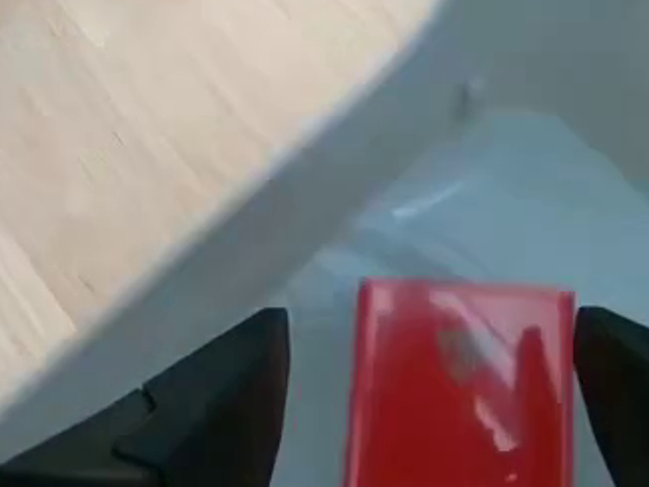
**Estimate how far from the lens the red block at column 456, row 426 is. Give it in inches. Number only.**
4.5

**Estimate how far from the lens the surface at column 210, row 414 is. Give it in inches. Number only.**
2.8

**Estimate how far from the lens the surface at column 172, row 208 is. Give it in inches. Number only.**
7.0

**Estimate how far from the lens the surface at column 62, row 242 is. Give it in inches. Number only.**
7.0

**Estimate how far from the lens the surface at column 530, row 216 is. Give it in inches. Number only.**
6.3

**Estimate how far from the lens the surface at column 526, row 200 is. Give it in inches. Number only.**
6.3

